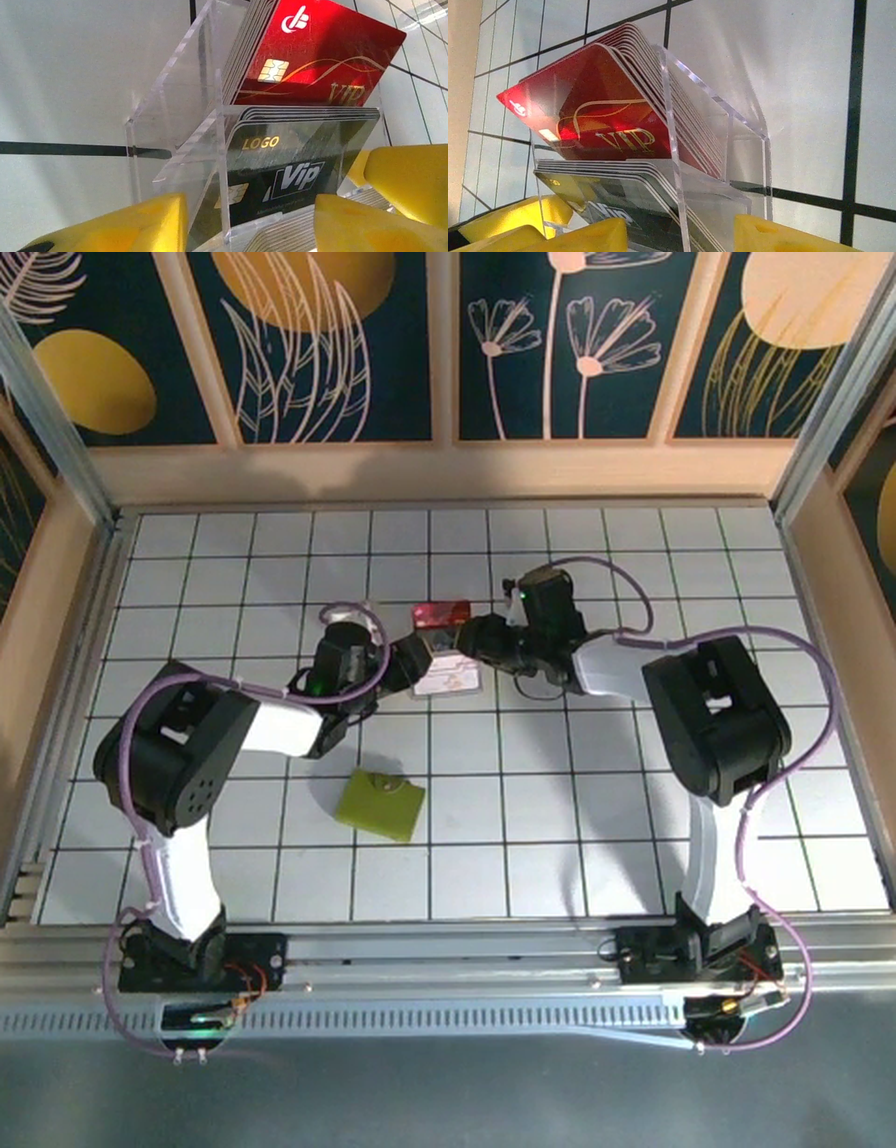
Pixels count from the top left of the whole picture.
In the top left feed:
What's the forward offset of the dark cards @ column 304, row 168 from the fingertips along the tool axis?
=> 29 mm
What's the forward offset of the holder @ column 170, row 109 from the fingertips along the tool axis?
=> 52 mm
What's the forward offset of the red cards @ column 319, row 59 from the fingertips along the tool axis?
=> 40 mm
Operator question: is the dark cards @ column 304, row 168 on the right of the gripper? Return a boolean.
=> true
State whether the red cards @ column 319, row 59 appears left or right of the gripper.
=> right
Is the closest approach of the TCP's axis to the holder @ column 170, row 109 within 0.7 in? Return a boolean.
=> false
